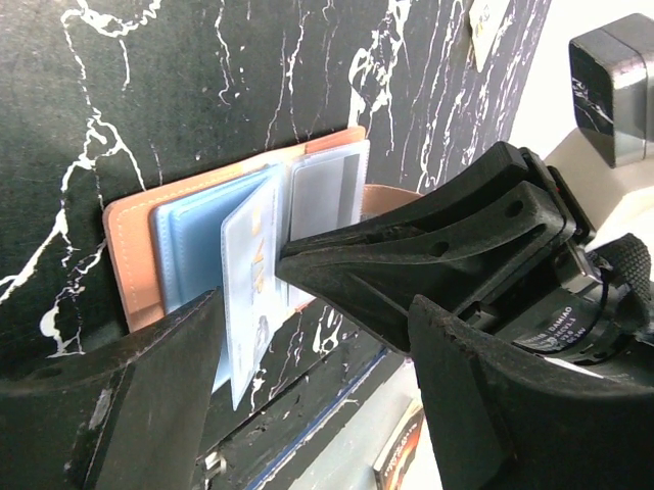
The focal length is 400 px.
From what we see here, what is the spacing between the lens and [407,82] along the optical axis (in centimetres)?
27.4

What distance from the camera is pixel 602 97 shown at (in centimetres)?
14.0

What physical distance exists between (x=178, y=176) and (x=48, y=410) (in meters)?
0.104

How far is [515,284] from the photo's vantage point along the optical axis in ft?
0.547

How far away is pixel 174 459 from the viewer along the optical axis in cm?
9.7

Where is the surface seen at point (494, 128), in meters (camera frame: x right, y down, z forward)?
(0.239, -0.164, 0.546)

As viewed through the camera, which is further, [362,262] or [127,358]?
[362,262]

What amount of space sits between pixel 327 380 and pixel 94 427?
291 mm

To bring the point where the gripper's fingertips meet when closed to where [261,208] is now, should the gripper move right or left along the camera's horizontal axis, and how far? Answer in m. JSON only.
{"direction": "left", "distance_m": 0.023}

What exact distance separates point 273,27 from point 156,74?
0.057 metres

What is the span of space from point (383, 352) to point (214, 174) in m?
0.347

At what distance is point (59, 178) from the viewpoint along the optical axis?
111 mm

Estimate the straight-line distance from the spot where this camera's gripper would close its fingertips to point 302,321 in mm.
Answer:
118

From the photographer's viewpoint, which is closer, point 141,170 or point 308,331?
point 141,170

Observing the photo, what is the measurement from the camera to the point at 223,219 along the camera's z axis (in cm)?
15.4

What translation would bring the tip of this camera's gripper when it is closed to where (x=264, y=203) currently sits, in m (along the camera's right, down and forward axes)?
(-0.022, -0.038, 0.020)

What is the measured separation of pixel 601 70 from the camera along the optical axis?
0.440 ft

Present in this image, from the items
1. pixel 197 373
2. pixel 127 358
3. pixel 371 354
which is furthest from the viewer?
pixel 371 354

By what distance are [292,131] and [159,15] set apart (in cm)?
8.0

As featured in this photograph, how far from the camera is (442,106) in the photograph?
0.349 m

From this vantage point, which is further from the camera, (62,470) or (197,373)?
(197,373)

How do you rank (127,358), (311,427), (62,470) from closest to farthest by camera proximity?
(62,470), (127,358), (311,427)

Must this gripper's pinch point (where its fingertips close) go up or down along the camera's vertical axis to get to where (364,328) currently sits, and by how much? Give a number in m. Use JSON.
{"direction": "down", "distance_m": 0.022}

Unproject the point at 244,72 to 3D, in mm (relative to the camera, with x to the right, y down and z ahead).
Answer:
(-29, -68, 154)

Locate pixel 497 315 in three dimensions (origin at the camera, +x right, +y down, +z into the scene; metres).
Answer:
(0.076, 0.029, 0.172)

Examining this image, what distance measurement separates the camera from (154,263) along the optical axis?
0.139 metres

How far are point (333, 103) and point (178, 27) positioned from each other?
9.9 cm
